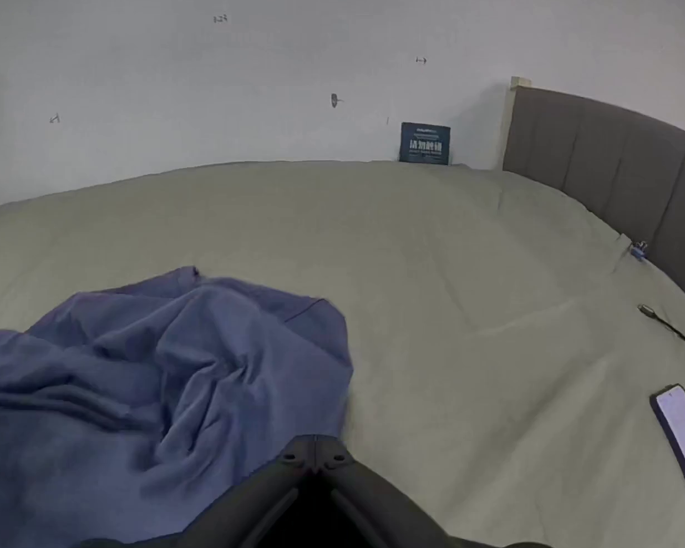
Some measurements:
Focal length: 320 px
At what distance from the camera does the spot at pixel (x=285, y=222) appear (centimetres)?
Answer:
Around 49.2 cm.
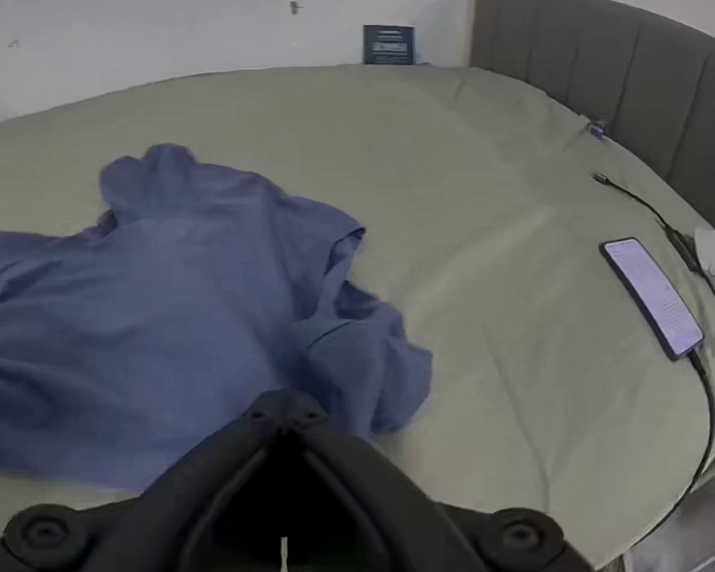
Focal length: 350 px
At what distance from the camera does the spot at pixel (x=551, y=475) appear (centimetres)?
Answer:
Around 19.6 cm.
